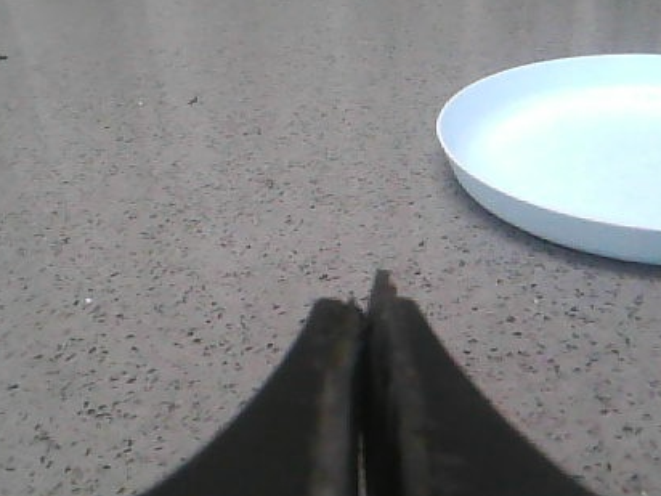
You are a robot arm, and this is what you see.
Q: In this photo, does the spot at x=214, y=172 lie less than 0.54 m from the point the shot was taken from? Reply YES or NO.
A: YES
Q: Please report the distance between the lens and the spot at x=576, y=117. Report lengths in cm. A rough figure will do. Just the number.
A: 39
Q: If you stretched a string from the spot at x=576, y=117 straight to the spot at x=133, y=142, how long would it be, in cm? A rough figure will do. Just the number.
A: 22
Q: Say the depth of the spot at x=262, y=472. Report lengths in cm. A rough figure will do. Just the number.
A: 7
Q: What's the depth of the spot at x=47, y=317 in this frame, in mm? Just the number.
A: 275
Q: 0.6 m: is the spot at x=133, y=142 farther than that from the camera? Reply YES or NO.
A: NO
